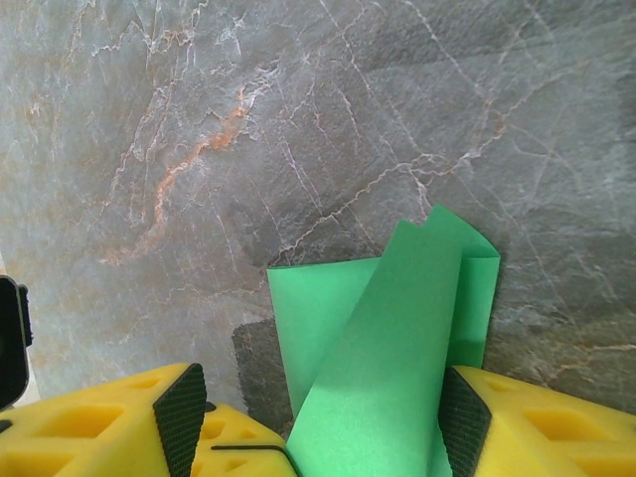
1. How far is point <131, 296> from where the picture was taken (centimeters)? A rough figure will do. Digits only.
22
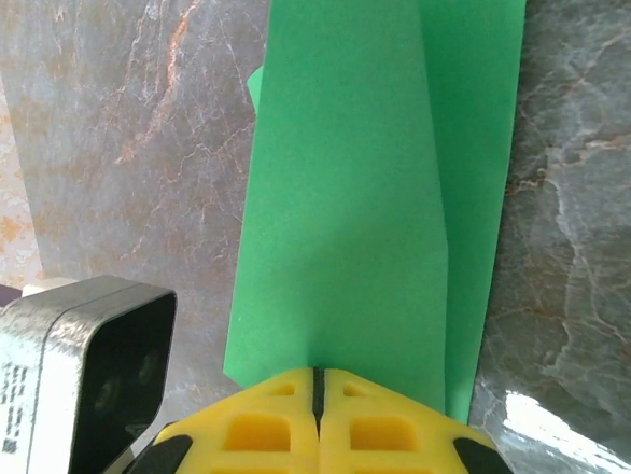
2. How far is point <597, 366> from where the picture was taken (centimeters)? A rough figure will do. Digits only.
8
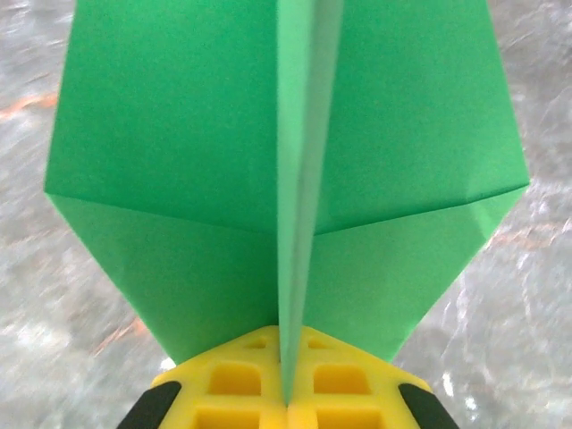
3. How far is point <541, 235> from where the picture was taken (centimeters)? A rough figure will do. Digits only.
13
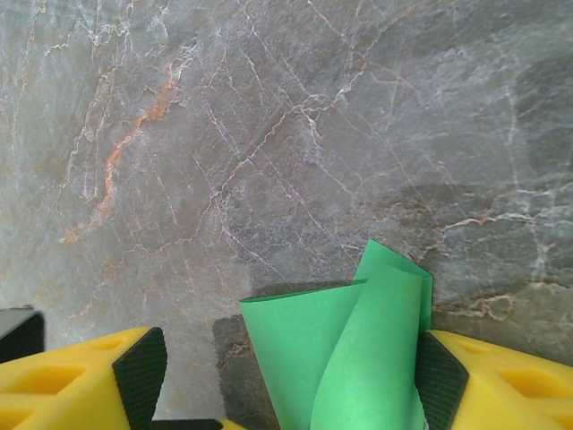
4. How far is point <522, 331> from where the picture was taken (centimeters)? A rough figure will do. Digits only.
8
